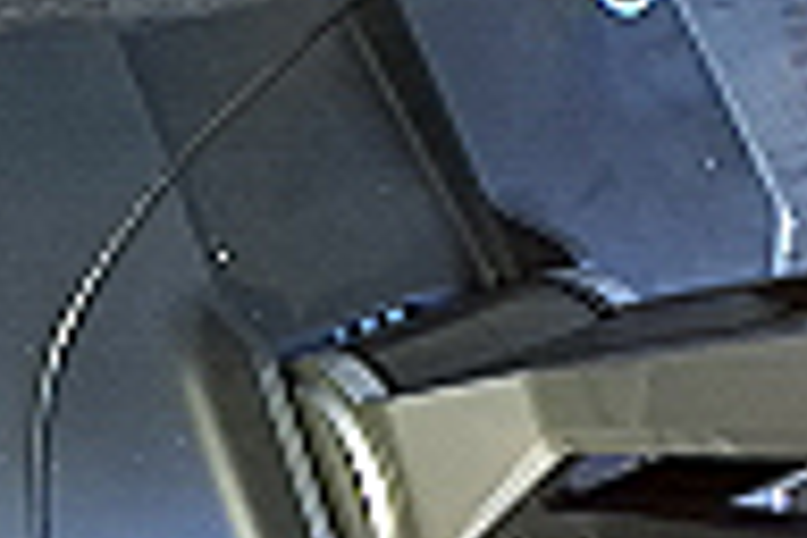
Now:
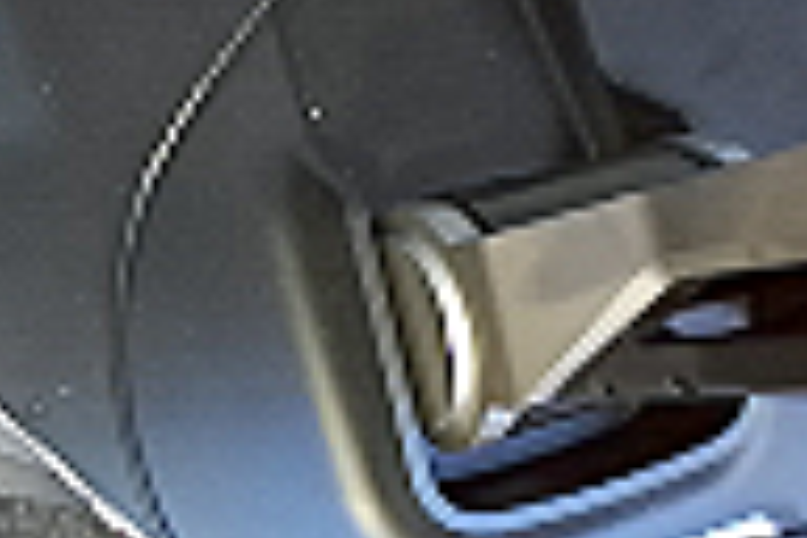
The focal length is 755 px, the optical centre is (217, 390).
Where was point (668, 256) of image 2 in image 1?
[554, 434]
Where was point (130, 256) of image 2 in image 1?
[45, 416]
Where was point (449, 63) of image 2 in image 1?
[348, 200]
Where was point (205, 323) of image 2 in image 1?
[125, 479]
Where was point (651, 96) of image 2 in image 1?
[538, 232]
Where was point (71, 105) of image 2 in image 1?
out of view
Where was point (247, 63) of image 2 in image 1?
[153, 217]
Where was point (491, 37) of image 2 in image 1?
[385, 173]
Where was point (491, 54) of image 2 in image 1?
[387, 189]
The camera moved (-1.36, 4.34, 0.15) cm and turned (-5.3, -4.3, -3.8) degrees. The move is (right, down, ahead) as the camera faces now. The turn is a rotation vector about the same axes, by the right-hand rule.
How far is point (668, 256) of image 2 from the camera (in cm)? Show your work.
Match in image 1: (554, 434)
Lens distortion: small
With the camera's turn undone = (554, 434) rotated by (5.3, 4.3, 3.8) degrees = (622, 389)
Shift in y = 389 - 256 = 133 px
Pixels from centre = 389 - 390 = -1 px
Depth = (focal length * move down - pixels from centre * move ahead) / shift = (755 * 4.34 - (-1) * 0.15) / 133 = (3276.7 - (-0.15)) / 133 = 3276.85 / 133 = 24.6 cm
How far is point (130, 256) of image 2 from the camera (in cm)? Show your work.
Match in image 1: (45, 416)
Lens distortion: small
With the camera's turn undone = (45, 416) rotated by (5.3, 4.3, 3.8) degrees = (104, 337)
Shift in y = 337 - 256 = 81 px
Pixels from centre = 337 - 390 = -53 px
Depth = (focal length * move down - pixels from centre * move ahead) / shift = (755 * 4.34 - (-53) * 0.15) / 81 = (3276.7 - (-7.95)) / 81 = 3284.65 / 81 = 40.6 cm
